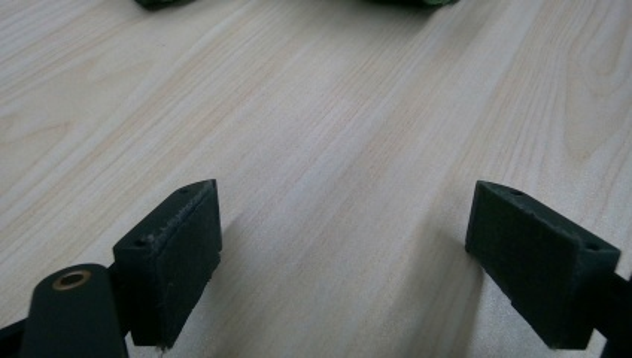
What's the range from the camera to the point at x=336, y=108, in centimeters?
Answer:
12.9 centimeters
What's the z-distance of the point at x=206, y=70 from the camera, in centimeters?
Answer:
13.9 centimeters
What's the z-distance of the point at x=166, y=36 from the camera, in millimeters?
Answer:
150 millimeters
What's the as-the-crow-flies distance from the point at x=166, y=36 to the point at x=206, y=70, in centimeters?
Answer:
3.2 centimeters
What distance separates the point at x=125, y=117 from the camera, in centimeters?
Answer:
12.7 centimeters
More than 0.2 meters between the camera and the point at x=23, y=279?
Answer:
Nope
